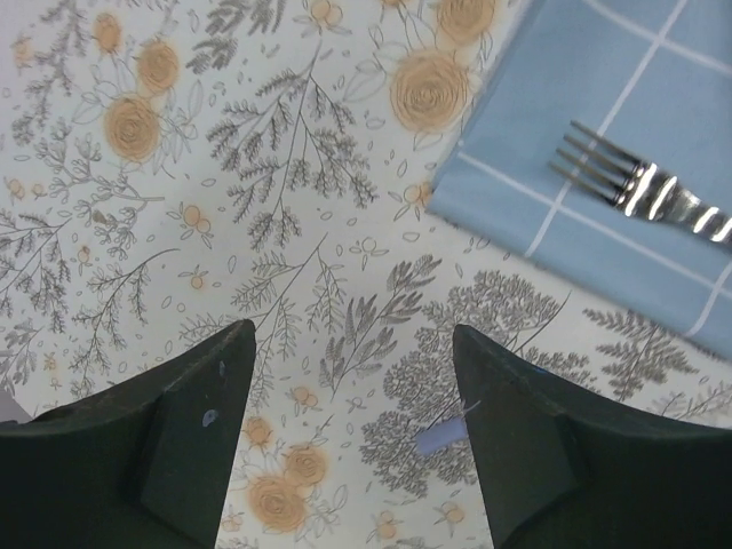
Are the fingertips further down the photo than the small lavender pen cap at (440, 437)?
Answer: No.
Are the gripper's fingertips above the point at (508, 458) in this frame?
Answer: Yes.
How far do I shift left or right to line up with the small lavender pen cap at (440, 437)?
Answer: Just about 0.051 m to the right.
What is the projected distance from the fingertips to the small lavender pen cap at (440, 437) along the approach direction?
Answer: 0.016 m or so.
